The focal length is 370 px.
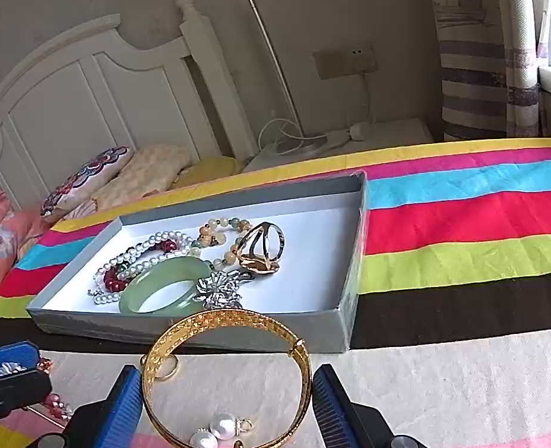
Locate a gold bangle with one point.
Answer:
(225,385)

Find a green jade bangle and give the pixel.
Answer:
[165,293]

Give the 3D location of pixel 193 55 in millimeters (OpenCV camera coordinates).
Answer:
(-233, -532, 1035)

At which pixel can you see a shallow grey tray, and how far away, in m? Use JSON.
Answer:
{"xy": [350, 272], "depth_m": 0.193}

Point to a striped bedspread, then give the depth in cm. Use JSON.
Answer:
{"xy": [531, 366], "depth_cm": 13.9}

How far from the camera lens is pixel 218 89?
3.559 ft

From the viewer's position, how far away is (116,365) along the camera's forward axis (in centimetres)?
22.6

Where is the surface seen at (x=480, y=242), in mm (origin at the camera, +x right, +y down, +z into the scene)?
(147, 7, 233)

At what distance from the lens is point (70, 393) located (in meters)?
0.21

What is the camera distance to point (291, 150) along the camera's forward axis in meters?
1.02

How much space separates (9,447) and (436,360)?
0.28 m

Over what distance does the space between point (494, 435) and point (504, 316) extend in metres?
0.07

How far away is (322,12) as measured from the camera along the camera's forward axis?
0.94 metres

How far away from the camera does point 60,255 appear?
46.9 centimetres

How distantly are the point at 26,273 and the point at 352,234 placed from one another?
479mm

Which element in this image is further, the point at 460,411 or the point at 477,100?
the point at 477,100

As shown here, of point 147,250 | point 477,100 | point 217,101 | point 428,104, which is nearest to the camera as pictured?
point 147,250

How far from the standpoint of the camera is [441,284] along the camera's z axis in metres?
0.21

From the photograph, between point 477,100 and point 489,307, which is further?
point 477,100

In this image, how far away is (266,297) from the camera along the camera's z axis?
0.807 ft

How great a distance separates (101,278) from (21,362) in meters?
0.20
